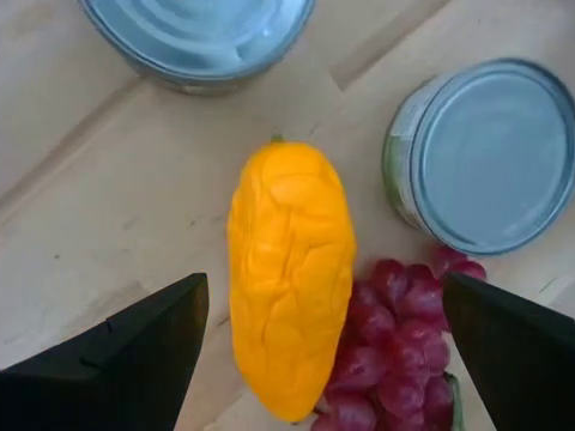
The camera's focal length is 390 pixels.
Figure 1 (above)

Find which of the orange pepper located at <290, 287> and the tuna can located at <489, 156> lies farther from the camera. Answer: The tuna can
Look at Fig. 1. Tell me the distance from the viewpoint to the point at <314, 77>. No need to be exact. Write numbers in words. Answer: Eighteen centimetres
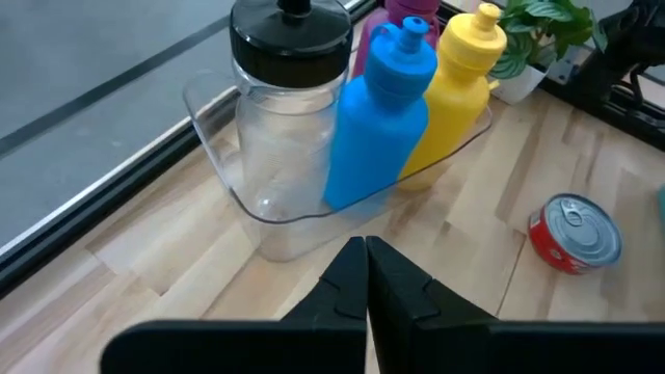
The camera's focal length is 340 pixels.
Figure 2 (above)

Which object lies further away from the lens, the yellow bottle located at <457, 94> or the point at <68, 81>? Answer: The point at <68, 81>
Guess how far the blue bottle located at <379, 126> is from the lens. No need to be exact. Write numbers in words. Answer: Twenty-five centimetres
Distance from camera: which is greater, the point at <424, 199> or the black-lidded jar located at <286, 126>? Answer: The point at <424, 199>
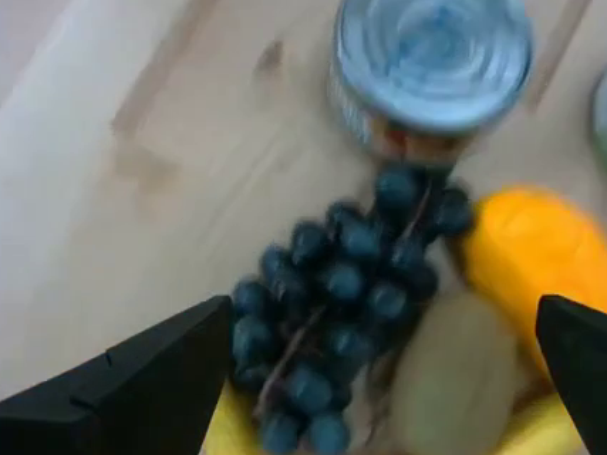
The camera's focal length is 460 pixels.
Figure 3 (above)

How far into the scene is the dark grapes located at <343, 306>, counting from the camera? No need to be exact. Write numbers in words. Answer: Eighteen centimetres
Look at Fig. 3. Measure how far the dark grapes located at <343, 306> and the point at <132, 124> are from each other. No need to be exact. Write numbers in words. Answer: Thirteen centimetres
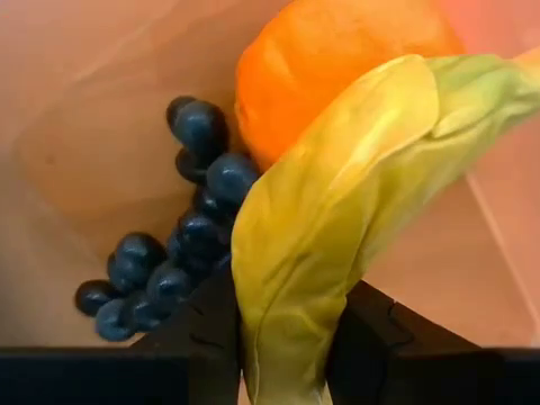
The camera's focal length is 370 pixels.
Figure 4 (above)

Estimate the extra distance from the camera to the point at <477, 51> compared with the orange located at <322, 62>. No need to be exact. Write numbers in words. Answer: Five centimetres
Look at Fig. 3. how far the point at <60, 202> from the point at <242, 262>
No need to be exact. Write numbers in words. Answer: Eight centimetres
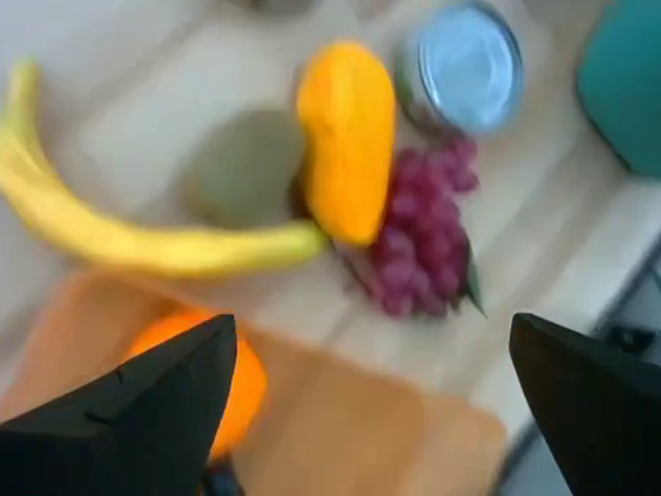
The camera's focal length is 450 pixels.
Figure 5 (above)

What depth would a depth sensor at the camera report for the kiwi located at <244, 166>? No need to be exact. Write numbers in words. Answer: Twenty-two centimetres
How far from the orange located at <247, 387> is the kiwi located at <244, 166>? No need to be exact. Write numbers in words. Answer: Eleven centimetres
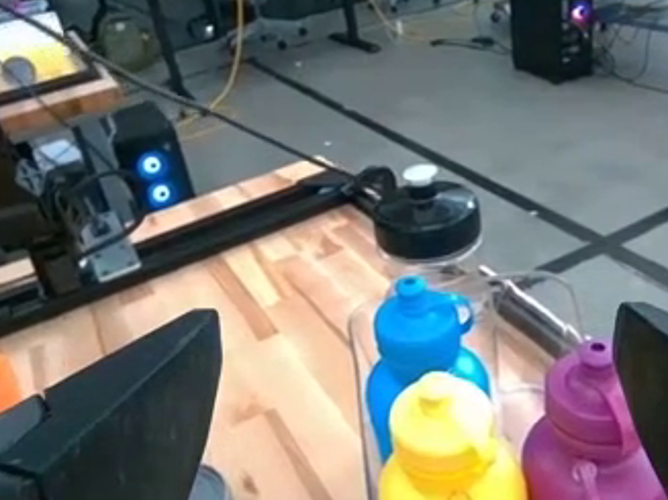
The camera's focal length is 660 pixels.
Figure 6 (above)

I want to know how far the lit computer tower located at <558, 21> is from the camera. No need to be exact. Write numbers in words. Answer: Three hundred twenty-eight centimetres
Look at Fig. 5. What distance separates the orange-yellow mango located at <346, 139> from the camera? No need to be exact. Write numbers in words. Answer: Twenty-three centimetres
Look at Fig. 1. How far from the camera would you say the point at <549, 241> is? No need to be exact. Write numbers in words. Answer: Twenty-two centimetres
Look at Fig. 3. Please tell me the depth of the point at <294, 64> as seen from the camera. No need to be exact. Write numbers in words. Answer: Twenty-two centimetres
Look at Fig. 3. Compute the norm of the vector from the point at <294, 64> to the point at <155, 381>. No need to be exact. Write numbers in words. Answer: Eighteen centimetres
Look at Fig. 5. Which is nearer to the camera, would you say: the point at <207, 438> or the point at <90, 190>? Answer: The point at <207, 438>
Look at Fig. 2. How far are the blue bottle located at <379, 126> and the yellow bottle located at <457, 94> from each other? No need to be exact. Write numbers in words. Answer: Eight centimetres
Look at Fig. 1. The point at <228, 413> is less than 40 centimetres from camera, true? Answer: Yes
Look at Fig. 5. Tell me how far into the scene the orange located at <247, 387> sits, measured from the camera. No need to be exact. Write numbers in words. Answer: Twenty-one centimetres
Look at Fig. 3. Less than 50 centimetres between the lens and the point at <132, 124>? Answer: Yes
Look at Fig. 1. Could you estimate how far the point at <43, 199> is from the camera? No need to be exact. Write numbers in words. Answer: Sixteen centimetres
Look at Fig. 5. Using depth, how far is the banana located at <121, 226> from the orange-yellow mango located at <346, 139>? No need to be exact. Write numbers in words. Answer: Twelve centimetres
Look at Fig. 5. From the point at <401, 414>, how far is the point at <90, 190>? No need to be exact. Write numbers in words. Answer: Twenty-four centimetres
